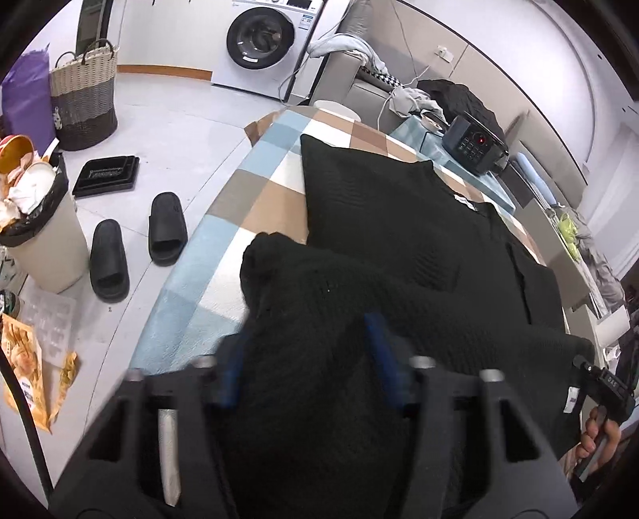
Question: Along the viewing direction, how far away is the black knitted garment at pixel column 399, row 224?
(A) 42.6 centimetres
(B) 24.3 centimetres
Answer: B

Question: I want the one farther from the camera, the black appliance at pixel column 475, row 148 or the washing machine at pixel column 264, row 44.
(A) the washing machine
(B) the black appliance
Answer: A

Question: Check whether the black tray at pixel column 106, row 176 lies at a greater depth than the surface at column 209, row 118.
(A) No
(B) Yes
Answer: A

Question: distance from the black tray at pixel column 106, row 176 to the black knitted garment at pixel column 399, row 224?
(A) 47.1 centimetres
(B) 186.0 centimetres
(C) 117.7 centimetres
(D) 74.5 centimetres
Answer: C

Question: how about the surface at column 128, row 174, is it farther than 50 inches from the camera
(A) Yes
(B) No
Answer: B

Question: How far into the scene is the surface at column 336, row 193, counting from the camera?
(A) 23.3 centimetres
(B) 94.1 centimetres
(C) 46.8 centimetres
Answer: A

